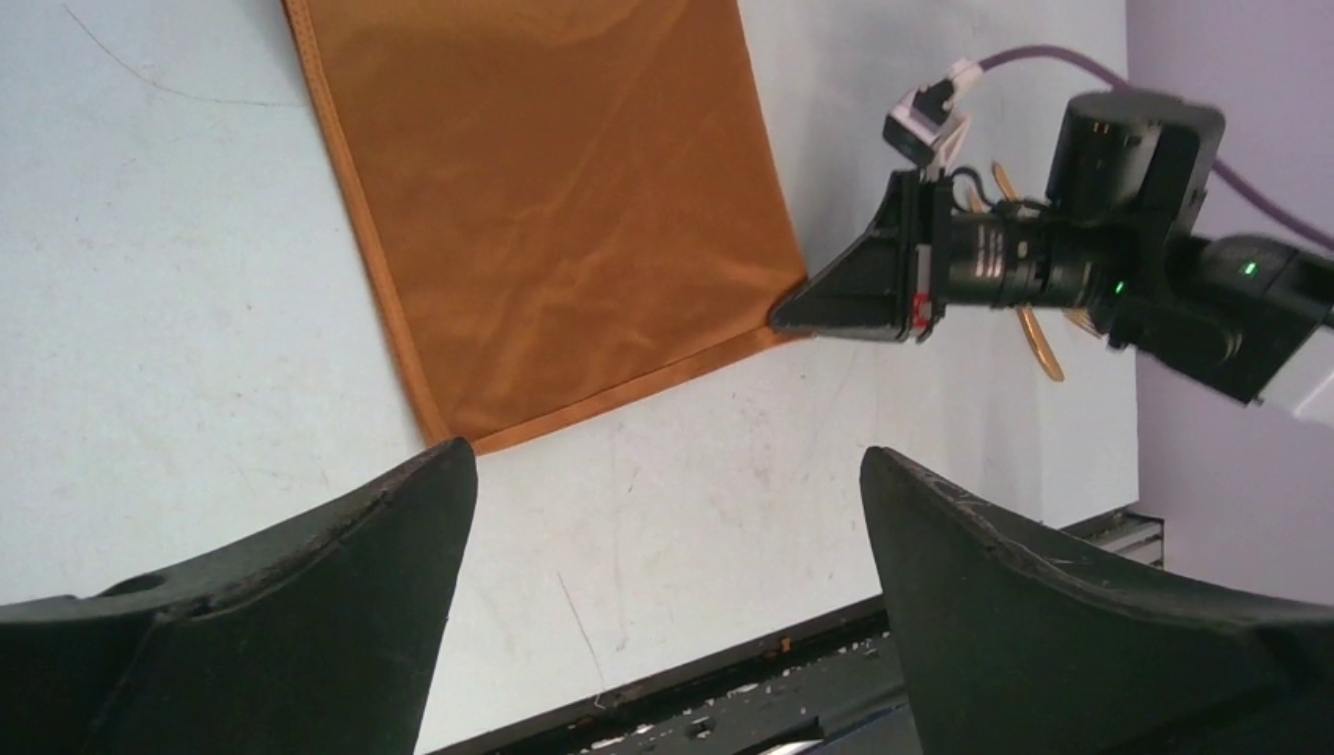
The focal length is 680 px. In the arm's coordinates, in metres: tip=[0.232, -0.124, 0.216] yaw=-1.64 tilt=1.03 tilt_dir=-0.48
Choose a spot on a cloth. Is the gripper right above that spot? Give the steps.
Cloth: pixel (543, 125)
Spot straight below the gripper: (427, 426)
Error right in the picture ~ 0.057 m
Error up in the picture ~ 0.157 m
Picture right, in the arm's axes = (cos(yaw), sin(yaw)) = (cos(-1.64), sin(-1.64)) = (-0.069, -0.998)
Picture up, in the arm's axes = (-sin(yaw), cos(yaw)) = (0.998, -0.069)
Move = error right * picture right + error up * picture up = 0.057 * (-0.069, -0.998) + 0.157 * (0.998, -0.069) = (0.153, -0.068) m
Target = tip + move = (0.232, -0.124) + (0.153, -0.068) = (0.385, -0.192) m
Length of the move = sqrt(0.153**2 + (-0.068)**2) = 0.167 m
Lined up (within 0.02 m)? 0.167 >= 0.02, so no
